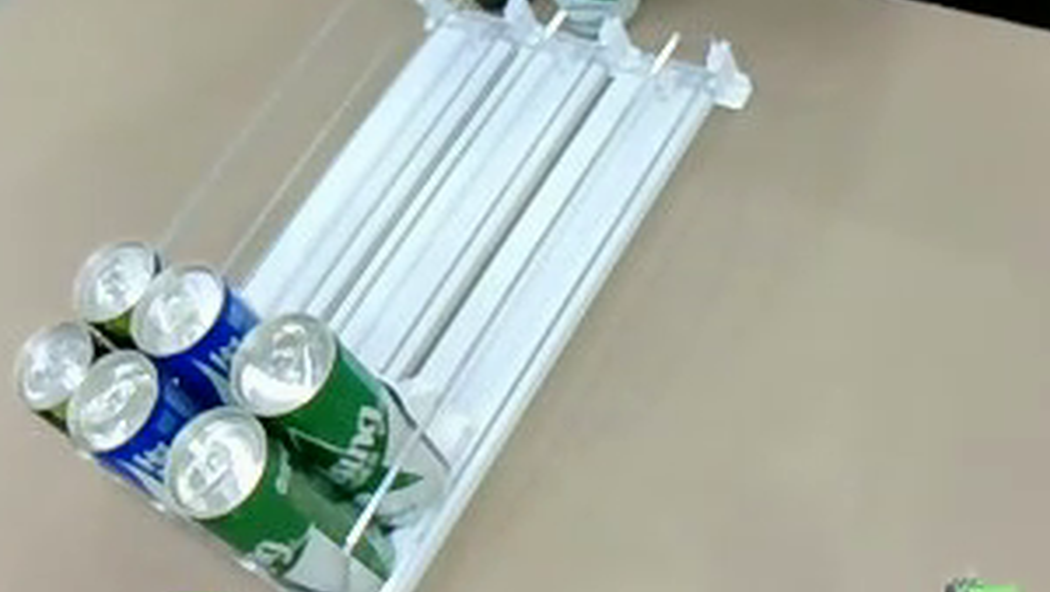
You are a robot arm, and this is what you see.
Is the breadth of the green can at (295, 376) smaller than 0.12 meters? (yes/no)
Yes

